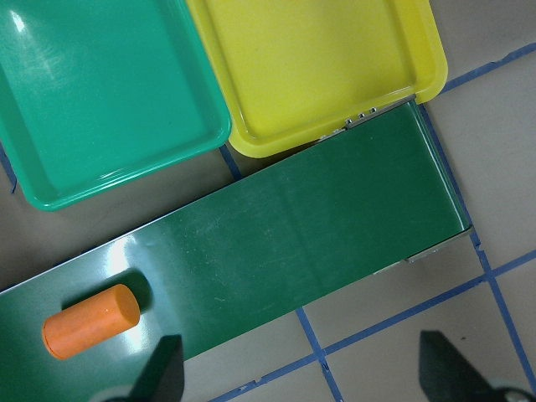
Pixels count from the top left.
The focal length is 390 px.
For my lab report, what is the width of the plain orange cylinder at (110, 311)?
Probably around 4.4 cm.
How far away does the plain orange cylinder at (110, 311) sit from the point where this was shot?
That's 37.4 cm.
